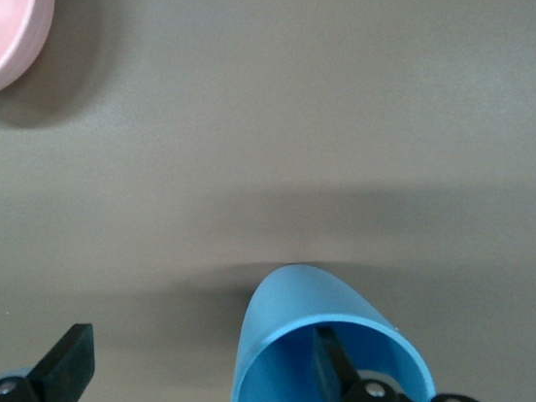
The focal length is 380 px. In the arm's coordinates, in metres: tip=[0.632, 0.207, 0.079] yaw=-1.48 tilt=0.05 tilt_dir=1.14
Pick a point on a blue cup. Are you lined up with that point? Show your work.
Blue cup: pixel (299, 298)
Going straight down, the gripper lands at: (219, 277)
Error right in the picture ≈ 0.041 m
Error up in the picture ≈ 0.013 m (as if seen from straight overhead; perspective puts the point's pixel below the landing spot)
Picture right, in the arm's axes = (cos(yaw), sin(yaw)) = (cos(-1.48), sin(-1.48)) = (0.091, -0.996)
Picture up, in the arm's axes = (-sin(yaw), cos(yaw)) = (0.996, 0.091)
Move = error right × picture right + error up × picture up = 0.041 × (0.091, -0.996) + 0.013 × (0.996, 0.091) = (0.017, -0.040) m
Goal = tip + move = (0.632, 0.207) + (0.017, -0.040) = (0.649, 0.167) m
Distance to move = √(0.017² + (-0.040)²) = 0.043 m
Lined up (within 0.02 m)? 0.043 ≥ 0.02, so no
